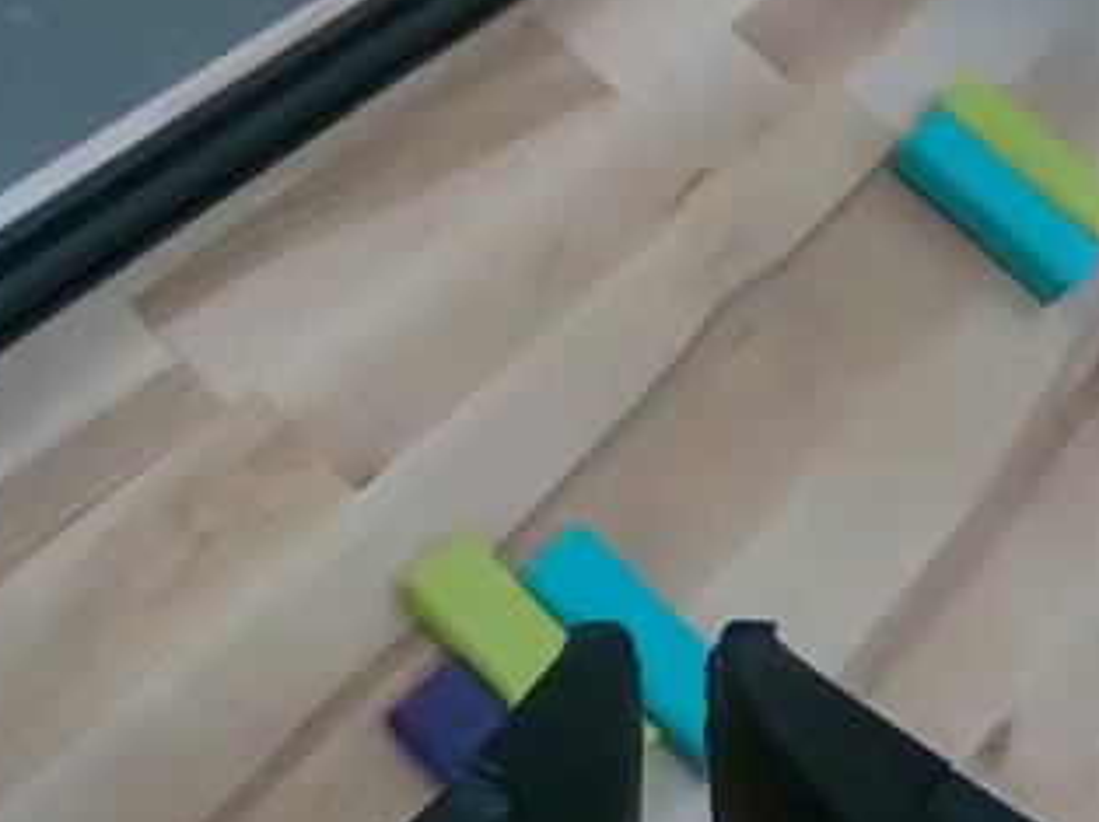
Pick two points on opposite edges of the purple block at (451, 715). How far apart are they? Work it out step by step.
Physical size: about 2.5 cm
Edge pixels: (413, 755), (484, 683)
Size in the image = sqrt((484 - 413)^2 + (755 - 683)^2) = 101 px
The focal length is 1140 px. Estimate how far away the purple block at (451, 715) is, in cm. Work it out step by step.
Distance from the camera = focal length * physical size / size in the image = 1140 * 2.5 / 101 = 28.2 cm
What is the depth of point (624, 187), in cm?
37.4
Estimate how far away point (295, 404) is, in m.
0.324
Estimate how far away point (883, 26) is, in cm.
42.3
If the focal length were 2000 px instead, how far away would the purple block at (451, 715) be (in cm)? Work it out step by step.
Distance from the camera = focal length * physical size / size in the image = 2000 * 2.5 / 101 = 49.5 cm
